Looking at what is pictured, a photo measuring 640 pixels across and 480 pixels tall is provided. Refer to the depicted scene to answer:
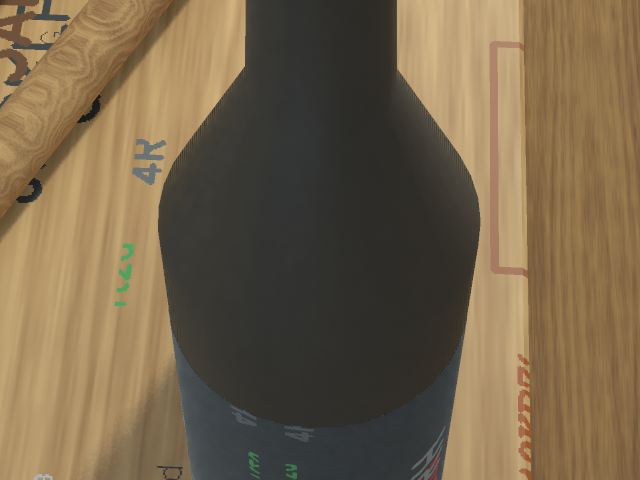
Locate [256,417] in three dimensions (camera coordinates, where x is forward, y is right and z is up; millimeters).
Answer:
(415, -15, -43)

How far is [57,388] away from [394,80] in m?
0.270

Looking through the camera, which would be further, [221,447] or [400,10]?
[400,10]

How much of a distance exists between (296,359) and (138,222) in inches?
9.77

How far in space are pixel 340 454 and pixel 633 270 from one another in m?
1.298

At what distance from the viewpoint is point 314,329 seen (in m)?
0.378

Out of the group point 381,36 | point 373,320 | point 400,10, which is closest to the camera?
point 381,36

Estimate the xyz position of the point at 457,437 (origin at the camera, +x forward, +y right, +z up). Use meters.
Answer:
(0.577, 0.046, -0.067)

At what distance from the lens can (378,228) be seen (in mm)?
367

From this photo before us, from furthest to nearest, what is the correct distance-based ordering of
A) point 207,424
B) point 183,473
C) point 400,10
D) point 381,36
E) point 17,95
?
point 400,10
point 17,95
point 183,473
point 207,424
point 381,36

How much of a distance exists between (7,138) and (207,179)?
25.3 centimetres

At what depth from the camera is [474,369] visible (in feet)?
1.940

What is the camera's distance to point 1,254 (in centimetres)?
61.5

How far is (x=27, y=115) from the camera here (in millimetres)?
617

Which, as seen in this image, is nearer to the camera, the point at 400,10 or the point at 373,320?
the point at 373,320

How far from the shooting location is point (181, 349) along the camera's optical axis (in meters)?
0.423

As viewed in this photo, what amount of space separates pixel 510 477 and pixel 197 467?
13.4cm

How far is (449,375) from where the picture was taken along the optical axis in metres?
0.432

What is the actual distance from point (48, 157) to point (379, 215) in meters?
0.286

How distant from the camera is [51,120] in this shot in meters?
0.621

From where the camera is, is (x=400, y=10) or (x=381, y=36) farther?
(x=400, y=10)

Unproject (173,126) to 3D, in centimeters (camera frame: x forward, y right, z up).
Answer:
(64.6, -5.5, 4.3)

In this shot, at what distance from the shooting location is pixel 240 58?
2.177 ft
